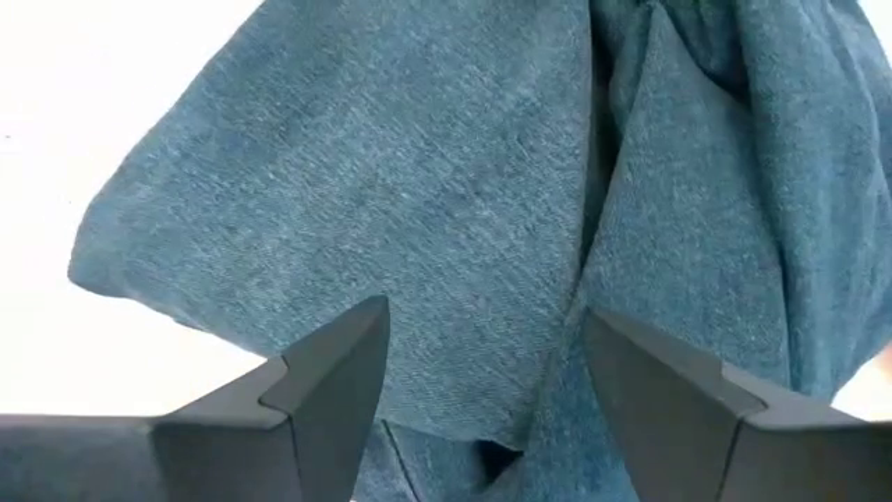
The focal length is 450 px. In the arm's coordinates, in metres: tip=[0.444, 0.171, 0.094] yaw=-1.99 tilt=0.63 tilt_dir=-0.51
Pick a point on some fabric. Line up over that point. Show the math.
Fabric: at (512, 162)
Where the gripper would land: (451, 353)
Offset right in the picture ≈ 0.010 m
Offset up in the picture ≈ 0.051 m
Picture right, in the arm's axes = (cos(yaw), sin(yaw)) = (cos(-1.99), sin(-1.99)) = (-0.407, -0.913)
Picture up, in the arm's axes = (-sin(yaw), cos(yaw)) = (0.913, -0.407)
Move = offset right · picture right + offset up · picture up = 0.010 · (-0.407, -0.913) + 0.051 · (0.913, -0.407) = (0.042, -0.030) m
Target = tip + move = (0.444, 0.171) + (0.042, -0.030) = (0.486, 0.141) m
Length of the move = √(0.042² + (-0.030)²) = 0.052 m
Lined up already (within 0.02 m)? 0.052 ≥ 0.02, so no
